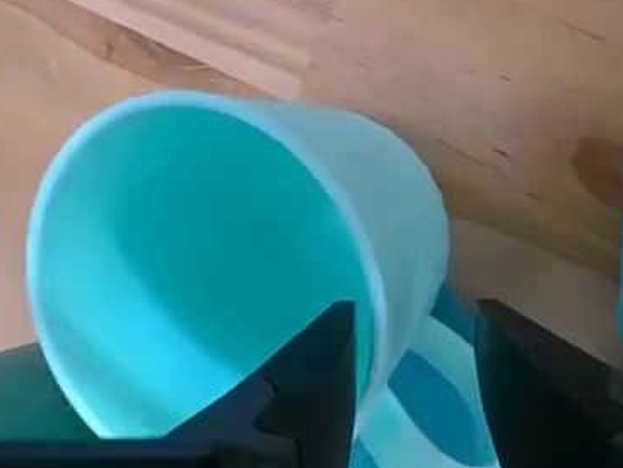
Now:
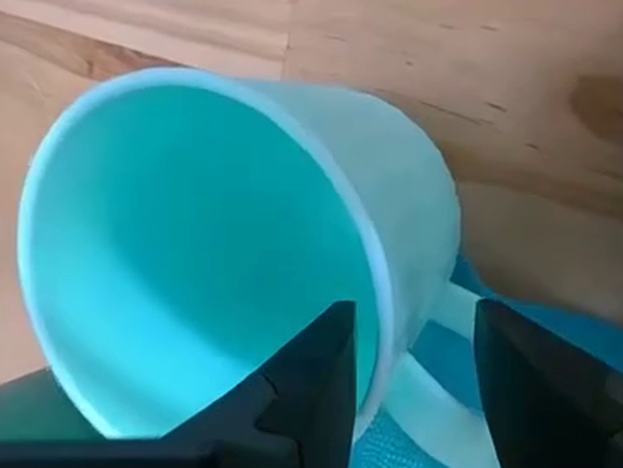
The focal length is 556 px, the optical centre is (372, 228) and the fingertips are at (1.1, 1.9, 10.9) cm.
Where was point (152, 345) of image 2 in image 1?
[151, 343]
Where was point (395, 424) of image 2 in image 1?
[364, 449]
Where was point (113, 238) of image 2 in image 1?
[120, 239]
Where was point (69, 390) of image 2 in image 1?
[63, 384]
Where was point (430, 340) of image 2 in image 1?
[407, 370]
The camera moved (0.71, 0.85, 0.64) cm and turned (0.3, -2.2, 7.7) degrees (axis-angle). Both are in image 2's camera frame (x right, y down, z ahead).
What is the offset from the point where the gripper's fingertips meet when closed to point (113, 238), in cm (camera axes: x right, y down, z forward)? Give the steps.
In image 1: (120, 239)
Lens distortion: small
With the camera's turn undone = (120, 239) rotated by (-0.3, 2.2, -7.7) degrees = (149, 273)
Shift in x = 149 - 113 = 36 px
Pixels from centre = 149 - 372 = -223 px
Depth = (focal length * move right - pixels from centre * move ahead) / shift = (556 * 0.71 - (-223) * 0.64) / 36 = (394.76 - (-142.72)) / 36 = 537.48 / 36 = 14.9 cm
Right of the camera = (x - centre x) * depth / focal length = (113 - 372) * 14.9 / 556 = -6.9 cm
Down from the camera = (y - centre y) * depth / focal length = (238 - 228) * 14.9 / 556 = 0.3 cm
Offset = (right, down, depth) - fingertips = (-6.9, 0.3, 14.9) - (1.1, 1.9, 10.9) = (-8.0, -1.6, 4.0) cm
Between the fingers? no
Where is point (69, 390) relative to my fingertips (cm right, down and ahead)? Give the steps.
In image 1: (63, 384)
Lens distortion: small
With the camera's turn undone = (63, 384) rotated by (-0.3, 2.2, -7.7) degrees = (113, 422)
Shift in x = 113 - 69 = 44 px
Pixels from centre = 113 - 372 = -259 px
Depth = (focal length * move right - pixels from centre * move ahead) / shift = (556 * 0.71 - (-259) * 0.64) / 44 = (394.76 - (-165.76)) / 44 = 560.52 / 44 = 12.7 cm
Right of the camera = (x - centre x) * depth / focal length = (69 - 372) * 12.7 / 556 = -6.9 cm
Down from the camera = (y - centre y) * depth / focal length = (390 - 228) * 12.7 / 556 = 3.7 cm
Offset = (right, down, depth) - fingertips = (-6.9, 3.7, 12.7) - (1.1, 1.9, 10.9) = (-8.0, 1.8, 1.8) cm
Between the fingers? no
